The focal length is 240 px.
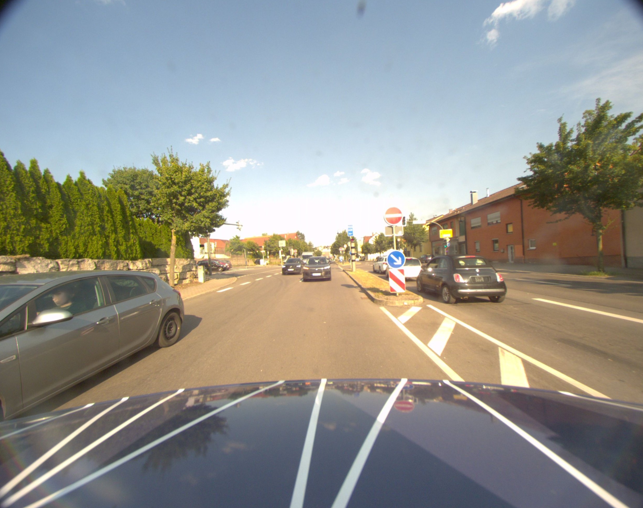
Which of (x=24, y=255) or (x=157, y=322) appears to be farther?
(x=24, y=255)

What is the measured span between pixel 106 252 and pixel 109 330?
28.7ft

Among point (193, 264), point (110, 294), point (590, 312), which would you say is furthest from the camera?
point (193, 264)

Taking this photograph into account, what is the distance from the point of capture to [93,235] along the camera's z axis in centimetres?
909

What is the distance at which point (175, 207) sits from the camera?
13.7 meters

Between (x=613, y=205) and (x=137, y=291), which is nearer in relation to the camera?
(x=137, y=291)

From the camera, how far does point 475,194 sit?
35563 millimetres

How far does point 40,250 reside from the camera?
7.20 metres

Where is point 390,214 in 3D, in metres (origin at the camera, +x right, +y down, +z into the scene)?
(2.24, -1.26, 7.68)

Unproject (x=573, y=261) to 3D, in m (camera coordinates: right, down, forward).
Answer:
(20.97, 0.65, 19.47)

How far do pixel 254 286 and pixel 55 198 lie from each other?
903cm

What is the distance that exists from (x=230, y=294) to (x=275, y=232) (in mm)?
53854

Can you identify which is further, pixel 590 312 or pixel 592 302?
pixel 592 302

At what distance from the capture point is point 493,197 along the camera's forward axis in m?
31.4

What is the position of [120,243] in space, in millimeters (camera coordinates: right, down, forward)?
(-8656, -439, 10386)

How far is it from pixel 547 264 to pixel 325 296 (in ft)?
73.5

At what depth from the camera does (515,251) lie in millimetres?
24388

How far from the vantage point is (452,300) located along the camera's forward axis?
22.1ft

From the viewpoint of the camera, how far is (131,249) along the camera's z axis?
36.5ft

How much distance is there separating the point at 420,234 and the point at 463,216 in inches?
320

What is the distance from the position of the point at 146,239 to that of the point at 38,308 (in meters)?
14.4

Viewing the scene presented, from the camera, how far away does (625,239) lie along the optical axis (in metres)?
14.6

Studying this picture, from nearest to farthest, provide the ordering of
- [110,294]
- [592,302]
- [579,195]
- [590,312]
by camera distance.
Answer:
[110,294] → [590,312] → [592,302] → [579,195]
